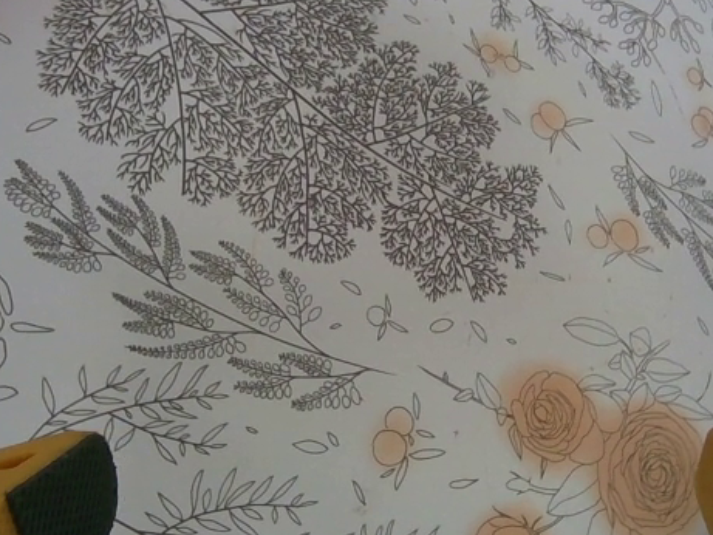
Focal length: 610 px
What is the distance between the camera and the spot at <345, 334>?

174 millimeters

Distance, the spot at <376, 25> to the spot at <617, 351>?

132 millimeters

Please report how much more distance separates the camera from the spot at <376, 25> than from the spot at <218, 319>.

26 millimeters

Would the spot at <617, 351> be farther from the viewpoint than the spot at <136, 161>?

yep

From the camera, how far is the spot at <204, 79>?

174 millimeters

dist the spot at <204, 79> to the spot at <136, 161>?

31 millimeters

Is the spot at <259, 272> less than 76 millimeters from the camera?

nope

